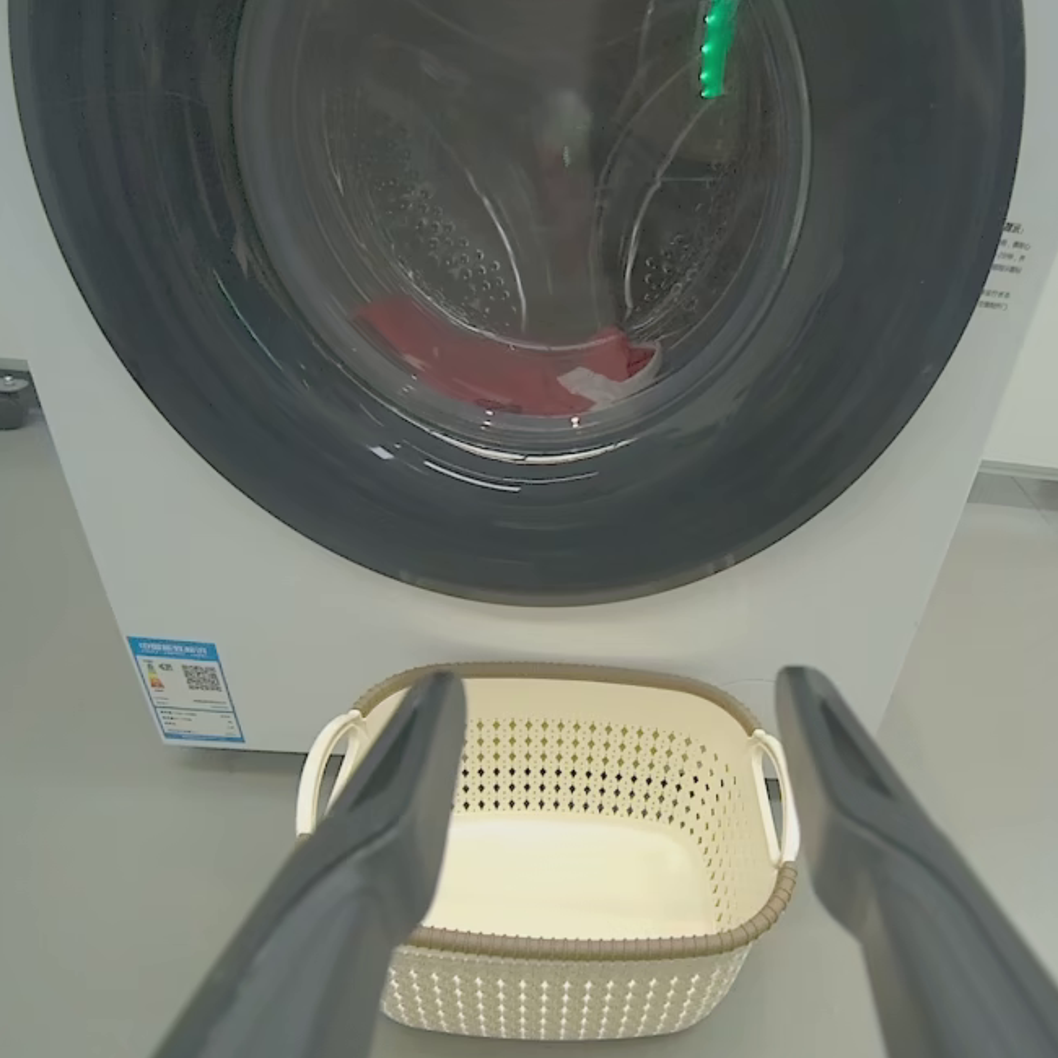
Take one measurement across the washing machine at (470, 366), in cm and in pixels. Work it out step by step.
Physical size ~ 56.6 cm
Endpoints: (31, 366), (1011, 366)
Size in pixels = 1011 - 31 = 980 px
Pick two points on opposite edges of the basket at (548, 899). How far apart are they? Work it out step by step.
Physical size ~ 23.6 cm
Endpoints: (548, 666), (548, 1039)
Size in pixels = 1039 - 666 = 373 px
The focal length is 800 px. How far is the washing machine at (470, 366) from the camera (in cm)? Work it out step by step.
Distance from the camera = focal length * physical size / size in pixels = 800 * 56.6 / 980 = 46.2 cm
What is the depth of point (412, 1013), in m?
0.450
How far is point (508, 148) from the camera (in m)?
0.458
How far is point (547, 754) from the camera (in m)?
0.601
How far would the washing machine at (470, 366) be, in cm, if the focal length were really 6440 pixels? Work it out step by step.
Distance from the camera = focal length * physical size / size in pixels = 6440 * 56.6 / 980 = 371.9 cm
